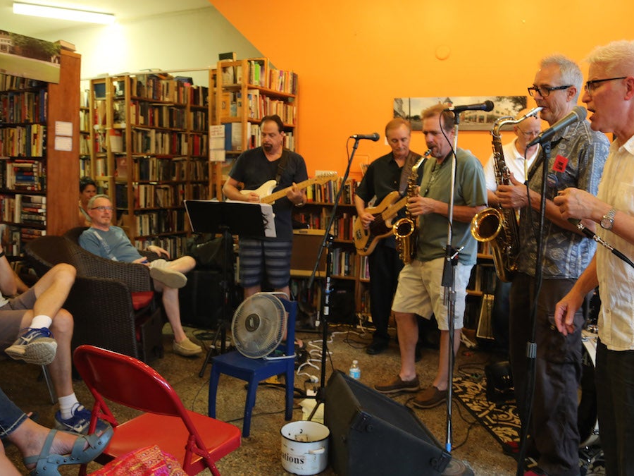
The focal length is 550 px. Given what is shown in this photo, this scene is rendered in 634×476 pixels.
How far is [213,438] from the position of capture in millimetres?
1911

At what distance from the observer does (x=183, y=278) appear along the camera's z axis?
13.7 feet

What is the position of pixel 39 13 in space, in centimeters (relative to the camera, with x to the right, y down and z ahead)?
(-410, -332, 830)

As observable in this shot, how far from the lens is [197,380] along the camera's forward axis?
3685 millimetres

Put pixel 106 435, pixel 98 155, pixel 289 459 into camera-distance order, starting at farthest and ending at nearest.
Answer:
pixel 98 155, pixel 289 459, pixel 106 435

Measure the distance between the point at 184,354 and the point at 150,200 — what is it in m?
3.28

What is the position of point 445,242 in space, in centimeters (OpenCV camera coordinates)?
(75, 3, 314)

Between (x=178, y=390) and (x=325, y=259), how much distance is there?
209 centimetres

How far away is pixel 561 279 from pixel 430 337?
7.60 feet

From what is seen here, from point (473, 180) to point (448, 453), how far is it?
152 centimetres

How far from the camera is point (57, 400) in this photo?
3353 millimetres

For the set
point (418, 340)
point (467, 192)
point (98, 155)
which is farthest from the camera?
point (98, 155)

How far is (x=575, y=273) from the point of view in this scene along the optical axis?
7.31 feet

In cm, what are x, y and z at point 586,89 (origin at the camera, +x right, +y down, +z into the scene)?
(85, -47, 169)

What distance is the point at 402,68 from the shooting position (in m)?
5.31

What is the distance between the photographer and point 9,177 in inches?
193

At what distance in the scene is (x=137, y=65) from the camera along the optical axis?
8.81 metres

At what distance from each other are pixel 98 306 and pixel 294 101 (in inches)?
128

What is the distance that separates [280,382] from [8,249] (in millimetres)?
3041

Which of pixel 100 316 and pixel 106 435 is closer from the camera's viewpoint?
pixel 106 435

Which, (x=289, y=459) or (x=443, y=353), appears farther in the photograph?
(x=443, y=353)

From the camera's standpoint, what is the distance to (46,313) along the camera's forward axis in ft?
9.52

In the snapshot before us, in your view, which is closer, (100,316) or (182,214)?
(100,316)
